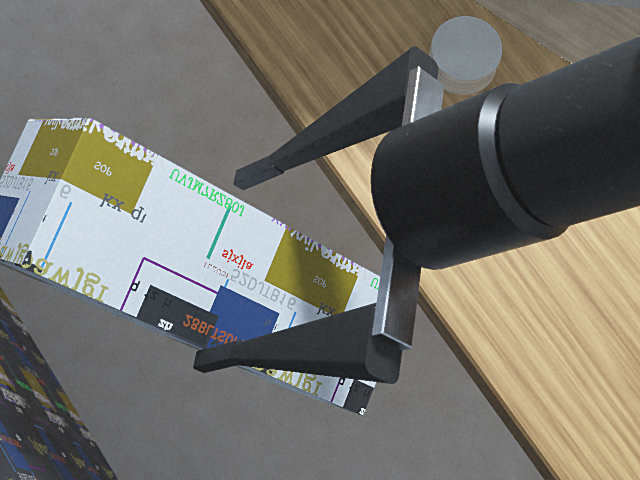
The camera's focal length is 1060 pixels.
The cylinder near (466, 54) is at a depth of 65 centimeters.
The estimated distance from the box near (169, 248) to the cylinder near (466, 54) is 27 centimeters.
The depth of the box near (169, 248) is 46 centimeters.
The camera sees the point at (101, 199) at a depth of 44 centimeters.
